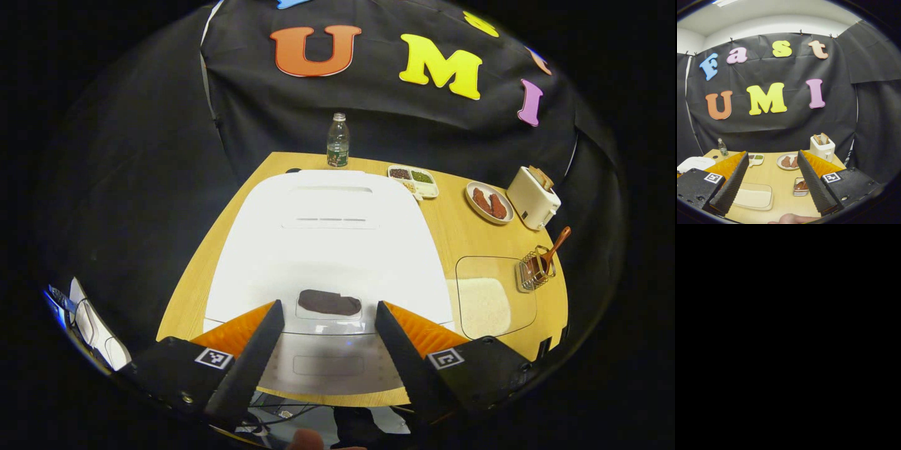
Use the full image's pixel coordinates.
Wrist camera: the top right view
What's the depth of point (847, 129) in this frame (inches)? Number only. 36.5
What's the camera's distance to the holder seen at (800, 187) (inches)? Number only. 13.2
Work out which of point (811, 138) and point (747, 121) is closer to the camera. point (811, 138)
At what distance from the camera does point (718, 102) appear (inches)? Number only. 31.0
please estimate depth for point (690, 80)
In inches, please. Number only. 24.2
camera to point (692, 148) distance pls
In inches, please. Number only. 25.4
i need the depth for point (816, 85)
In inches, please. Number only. 35.5
